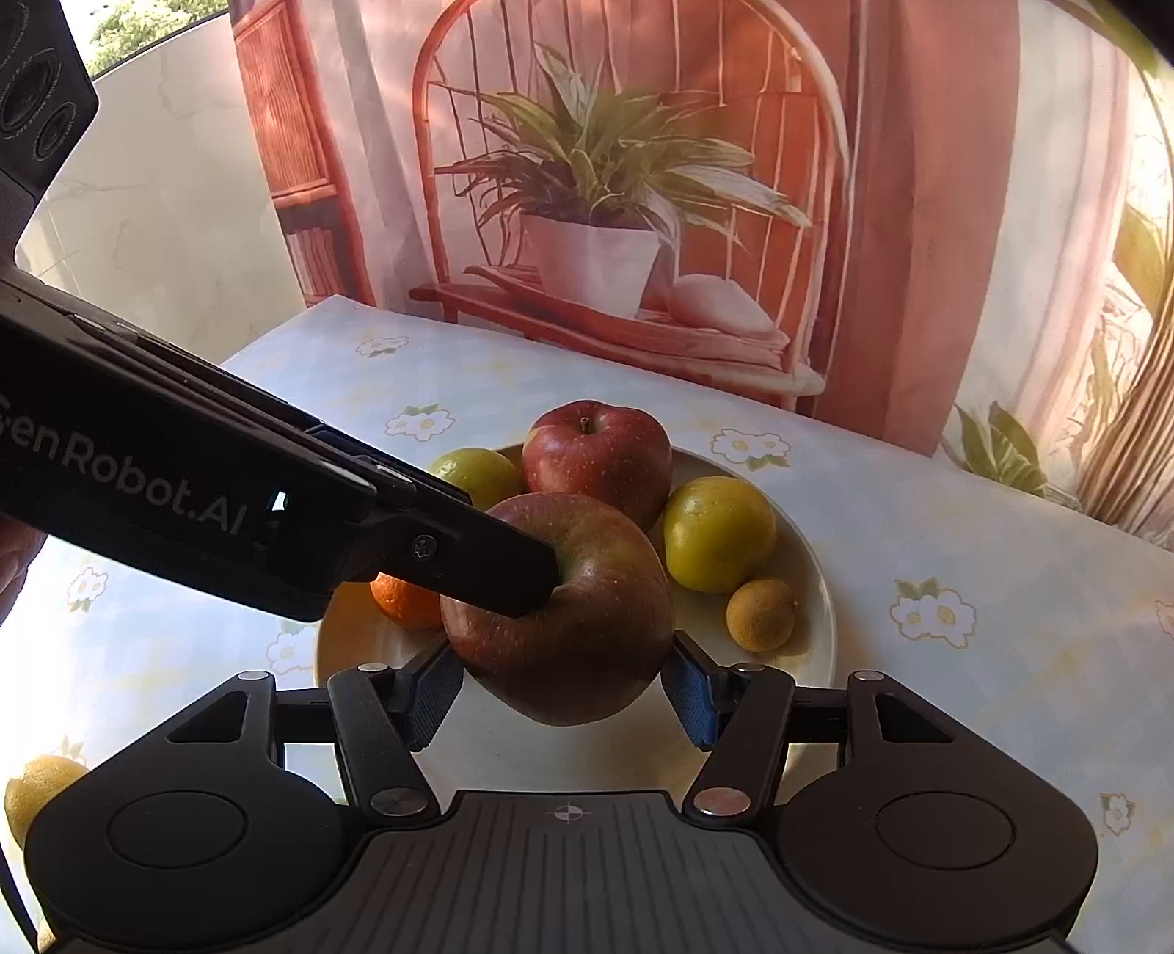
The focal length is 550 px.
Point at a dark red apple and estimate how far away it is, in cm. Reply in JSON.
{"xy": [569, 664], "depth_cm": 10.8}
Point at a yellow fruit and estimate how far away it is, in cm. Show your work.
Position in the image: (719, 521)
Endpoints: (719, 476), (719, 592)
Span in the image = 592 − 476 = 116 px
Actual span ≈ 4.5 cm
Distance = focal length × actual span ÷ span in the image = 550 × 4.5 ÷ 116 = 21.3 cm
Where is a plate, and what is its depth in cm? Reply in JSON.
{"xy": [486, 746], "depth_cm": 18.3}
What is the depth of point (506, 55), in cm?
33.8
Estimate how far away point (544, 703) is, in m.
0.112
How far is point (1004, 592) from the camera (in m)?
0.202
